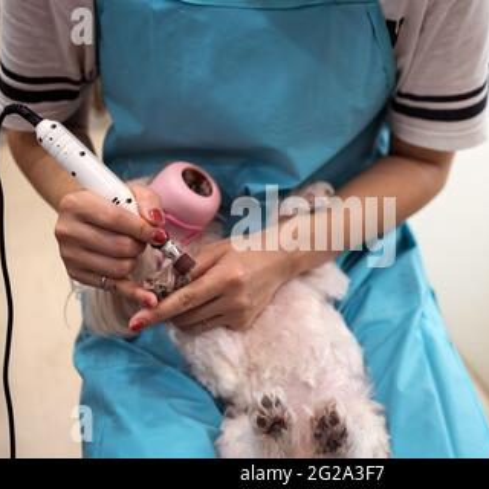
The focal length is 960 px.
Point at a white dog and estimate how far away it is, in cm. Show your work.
Pixel: (274, 367)
Opposite edges: (87, 291), (387, 434)
Apparent size = sqrt((387 - 87)**2 + (434 - 291)**2) = 332 px
Real size ~ 32.8 cm
Distance from the camera = focal length * real size / apparent size = 960 * 32.8 / 332 = 94.8 cm
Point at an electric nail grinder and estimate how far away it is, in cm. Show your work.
Pixel: (100, 178)
Opposite edges: (31, 115), (194, 263)
Apparent size = sqrt((194 - 31)**2 + (263 - 115)**2) = 220 px
Real size ~ 18.5 cm
Distance from the camera = focal length * real size / apparent size = 960 * 18.5 / 220 = 80.7 cm
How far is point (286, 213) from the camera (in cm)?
97.3
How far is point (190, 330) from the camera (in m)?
0.95
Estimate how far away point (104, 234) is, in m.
0.81
